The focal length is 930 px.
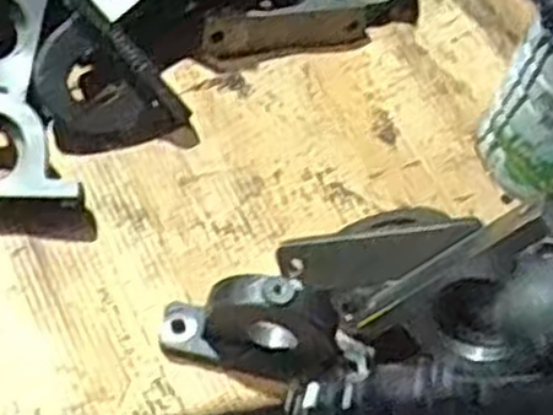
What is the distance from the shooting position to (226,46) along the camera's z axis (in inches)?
32.66

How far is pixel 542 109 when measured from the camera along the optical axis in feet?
2.390

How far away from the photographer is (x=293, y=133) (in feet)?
2.674

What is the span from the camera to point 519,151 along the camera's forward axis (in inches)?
30.43

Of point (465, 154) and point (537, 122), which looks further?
point (465, 154)

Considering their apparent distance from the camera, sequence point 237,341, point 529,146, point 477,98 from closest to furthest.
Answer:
point 237,341
point 529,146
point 477,98

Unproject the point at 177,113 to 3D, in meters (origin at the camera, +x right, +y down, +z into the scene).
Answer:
(-0.083, -0.079, 0.779)

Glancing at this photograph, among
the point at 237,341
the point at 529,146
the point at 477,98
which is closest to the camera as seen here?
the point at 237,341

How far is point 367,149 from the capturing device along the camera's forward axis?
2.682 feet

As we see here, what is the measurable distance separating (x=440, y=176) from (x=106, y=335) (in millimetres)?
317

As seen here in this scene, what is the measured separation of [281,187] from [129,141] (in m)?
0.135

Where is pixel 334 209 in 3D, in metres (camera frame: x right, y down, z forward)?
(0.047, 0.002, 0.776)

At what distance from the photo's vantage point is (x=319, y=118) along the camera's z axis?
0.828 meters

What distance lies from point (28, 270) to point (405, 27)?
0.425 meters

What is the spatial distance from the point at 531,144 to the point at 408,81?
0.141 metres

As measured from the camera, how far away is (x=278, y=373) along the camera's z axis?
0.666m

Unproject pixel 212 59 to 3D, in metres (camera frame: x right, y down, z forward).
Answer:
(-0.057, -0.131, 0.829)

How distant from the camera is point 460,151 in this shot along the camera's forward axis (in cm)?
82.4

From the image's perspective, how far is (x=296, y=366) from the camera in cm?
66.5

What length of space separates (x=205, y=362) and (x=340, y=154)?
0.230 metres

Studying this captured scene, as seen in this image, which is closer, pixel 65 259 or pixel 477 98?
pixel 65 259

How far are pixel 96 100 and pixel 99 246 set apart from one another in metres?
0.131
